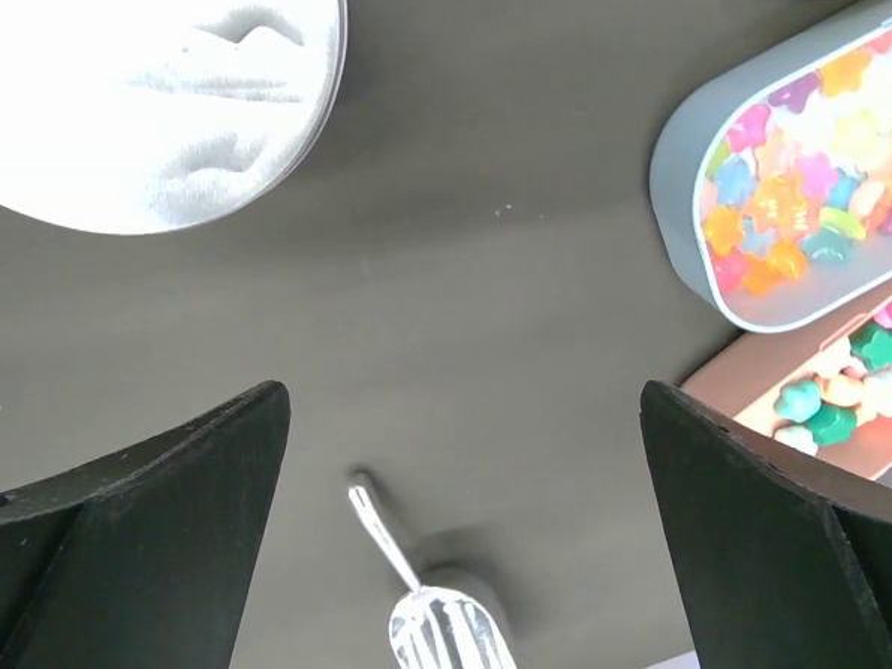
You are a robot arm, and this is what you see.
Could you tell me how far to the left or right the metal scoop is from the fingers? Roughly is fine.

left: 15 mm

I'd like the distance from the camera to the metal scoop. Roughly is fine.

293 mm

